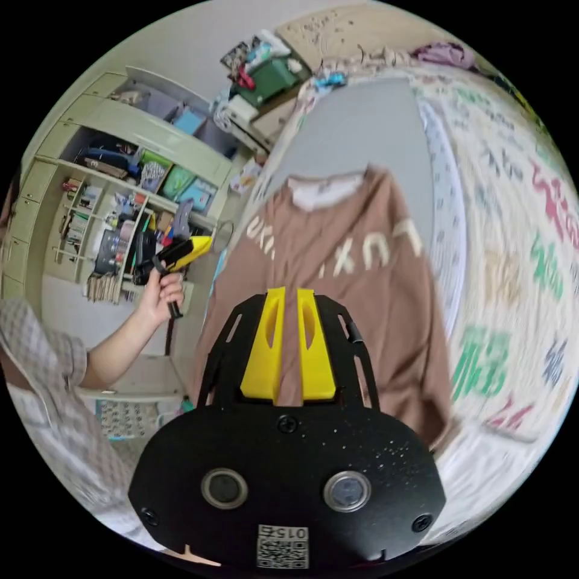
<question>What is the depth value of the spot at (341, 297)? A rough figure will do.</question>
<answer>The spot at (341, 297) has a depth from the camera of 40 cm.</answer>
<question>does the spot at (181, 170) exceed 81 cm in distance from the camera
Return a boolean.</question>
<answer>True</answer>
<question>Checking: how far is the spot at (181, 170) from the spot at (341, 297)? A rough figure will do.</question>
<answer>Between the spot at (181, 170) and the spot at (341, 297), the distance is 316 cm.</answer>
